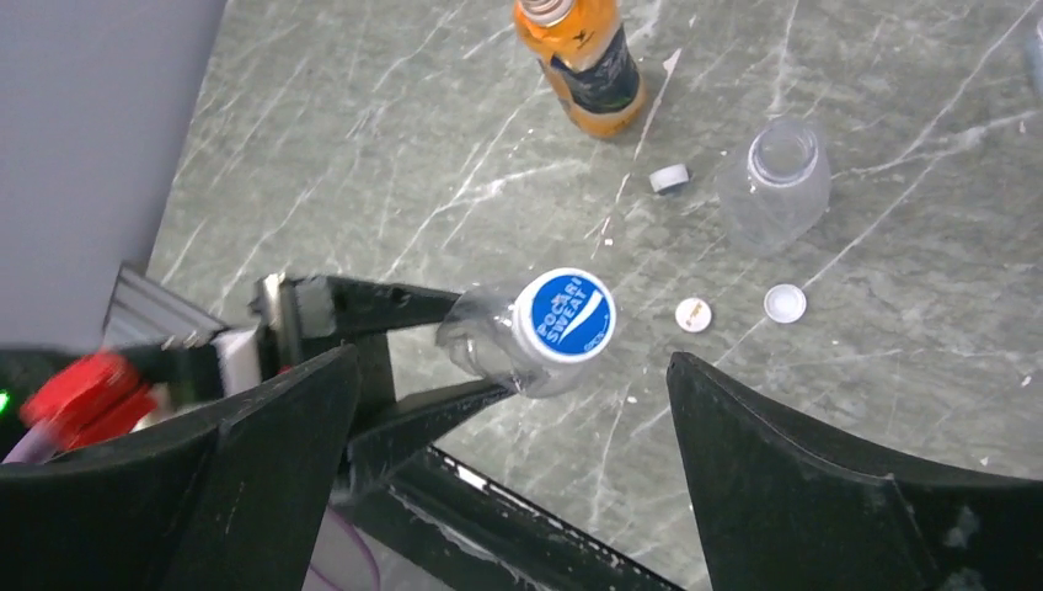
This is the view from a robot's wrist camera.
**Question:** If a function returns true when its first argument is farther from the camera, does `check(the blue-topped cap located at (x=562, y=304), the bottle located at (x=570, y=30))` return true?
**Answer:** no

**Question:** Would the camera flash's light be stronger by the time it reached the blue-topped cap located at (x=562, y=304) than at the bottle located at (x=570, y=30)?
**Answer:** yes

